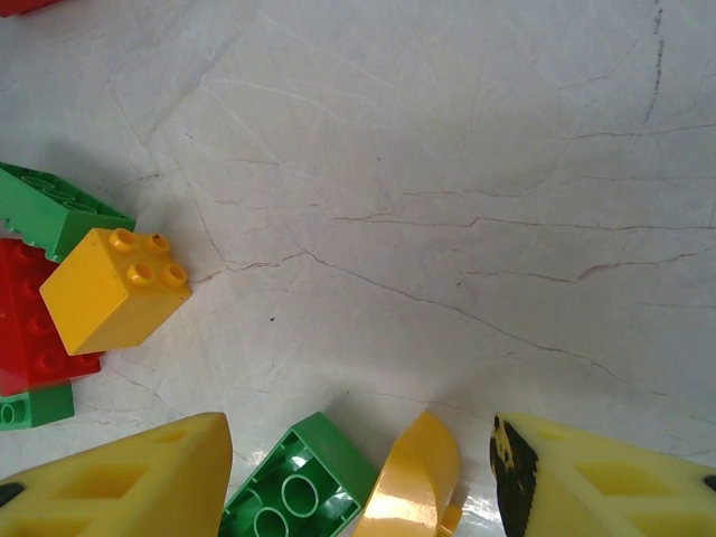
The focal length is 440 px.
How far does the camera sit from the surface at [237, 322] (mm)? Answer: 172 mm.
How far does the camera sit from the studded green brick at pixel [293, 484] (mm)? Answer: 139 mm.
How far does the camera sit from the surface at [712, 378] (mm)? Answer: 114 mm.
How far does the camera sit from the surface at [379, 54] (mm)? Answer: 153 mm.
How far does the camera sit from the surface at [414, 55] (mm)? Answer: 148 mm.
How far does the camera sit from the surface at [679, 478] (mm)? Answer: 63 mm.
